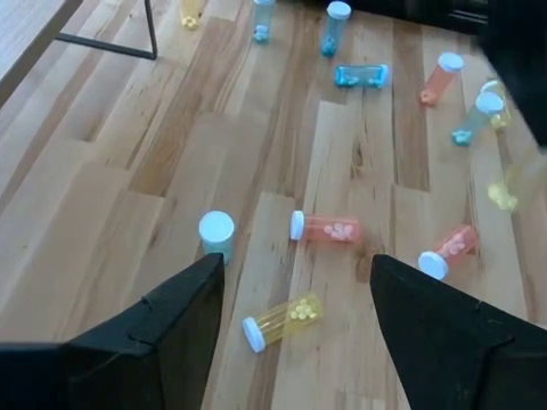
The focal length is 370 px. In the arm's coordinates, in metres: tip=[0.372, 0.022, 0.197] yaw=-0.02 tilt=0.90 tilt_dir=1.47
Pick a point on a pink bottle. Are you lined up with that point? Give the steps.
Pink bottle: pixel (310, 227)
Spot straight below the gripper: (257, 373)
Gap right in the image ≈ 0.046 m
Gap up in the image ≈ 0.126 m
Image right, in the arm's axes = (cos(yaw), sin(yaw)) = (cos(-0.02), sin(-0.02)) = (1.000, -0.020)
Image up, in the arm's axes = (-sin(yaw), cos(yaw)) = (0.020, 1.000)
Move = gap right * image right + gap up * image up = 0.046 * (1.000, -0.020) + 0.126 * (0.020, 1.000) = (0.049, 0.125) m
Target = tip + move = (0.372, 0.022) + (0.049, 0.125) = (0.421, 0.147) m
Length of the move = sqrt(0.049^2 + 0.125^2) = 0.134 m
Lined up (within 0.02 m)? 0.134 >= 0.02, so no
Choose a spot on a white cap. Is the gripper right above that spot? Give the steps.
White cap: pixel (432, 263)
Spot straight below the gripper: (257, 373)
Gap right in the image ≈ 0.156 m
Gap up in the image ≈ 0.092 m
Image right, in the arm's axes = (cos(yaw), sin(yaw)) = (cos(-0.02), sin(-0.02)) = (1.000, -0.020)
Image up, in the arm's axes = (-sin(yaw), cos(yaw)) = (0.020, 1.000)
Move = gap right * image right + gap up * image up = 0.156 * (1.000, -0.020) + 0.092 * (0.020, 1.000) = (0.158, 0.089) m
Target = tip + move = (0.372, 0.022) + (0.158, 0.089) = (0.530, 0.111) m
Length of the move = sqrt(0.158^2 + 0.089^2) = 0.181 m
Lined up (within 0.02 m)? 0.181 >= 0.02, so no
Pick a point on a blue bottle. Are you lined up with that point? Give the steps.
Blue bottle: pixel (353, 75)
Spot straight below the gripper: (257, 373)
Gap right in the image ≈ 0.109 m
Gap up in the image ≈ 0.337 m
Image right, in the arm's axes = (cos(yaw), sin(yaw)) = (cos(-0.02), sin(-0.02)) = (1.000, -0.020)
Image up, in the arm's axes = (-sin(yaw), cos(yaw)) = (0.020, 1.000)
Move = gap right * image right + gap up * image up = 0.109 * (1.000, -0.020) + 0.337 * (0.020, 1.000) = (0.116, 0.335) m
Target = tip + move = (0.372, 0.022) + (0.116, 0.335) = (0.488, 0.357) m
Length of the move = sqrt(0.116^2 + 0.335^2) = 0.355 m
Lined up (within 0.02 m)? 0.355 >= 0.02, so no
